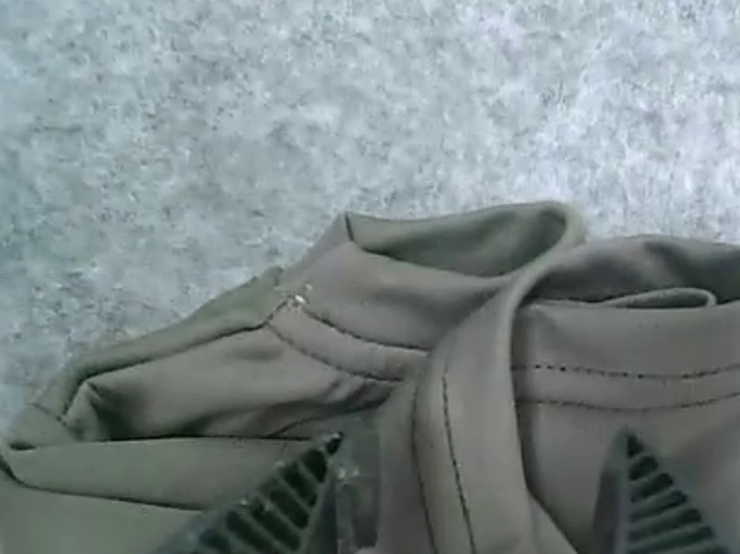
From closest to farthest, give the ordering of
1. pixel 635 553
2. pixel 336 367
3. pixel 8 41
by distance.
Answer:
pixel 635 553
pixel 336 367
pixel 8 41

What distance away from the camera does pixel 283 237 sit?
0.576 ft

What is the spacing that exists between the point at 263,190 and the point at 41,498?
0.072 meters

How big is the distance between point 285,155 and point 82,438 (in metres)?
0.068

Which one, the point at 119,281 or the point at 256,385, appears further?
the point at 119,281

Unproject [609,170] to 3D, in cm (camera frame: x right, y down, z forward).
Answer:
(5.4, -2.4, 18.3)

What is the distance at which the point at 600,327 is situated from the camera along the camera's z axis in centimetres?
13.4

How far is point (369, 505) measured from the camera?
4.91 inches

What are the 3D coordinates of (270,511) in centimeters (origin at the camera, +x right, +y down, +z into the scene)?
(-1.3, 3.1, 10.9)

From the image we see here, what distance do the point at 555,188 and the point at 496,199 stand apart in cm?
1.4

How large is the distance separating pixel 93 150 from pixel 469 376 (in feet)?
0.297

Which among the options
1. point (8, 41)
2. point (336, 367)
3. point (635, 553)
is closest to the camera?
point (635, 553)

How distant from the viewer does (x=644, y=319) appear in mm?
132

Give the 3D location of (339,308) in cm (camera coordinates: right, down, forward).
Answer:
(-0.5, 0.6, 14.4)

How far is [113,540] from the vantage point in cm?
14.9

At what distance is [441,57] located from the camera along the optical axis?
0.178 m

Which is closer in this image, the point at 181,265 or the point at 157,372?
the point at 157,372

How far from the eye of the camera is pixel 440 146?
178 mm

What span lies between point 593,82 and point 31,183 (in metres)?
0.119

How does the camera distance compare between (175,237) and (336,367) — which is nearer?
(336,367)

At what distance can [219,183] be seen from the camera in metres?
0.174

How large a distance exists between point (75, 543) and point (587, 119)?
0.135 m

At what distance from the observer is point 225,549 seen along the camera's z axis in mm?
101
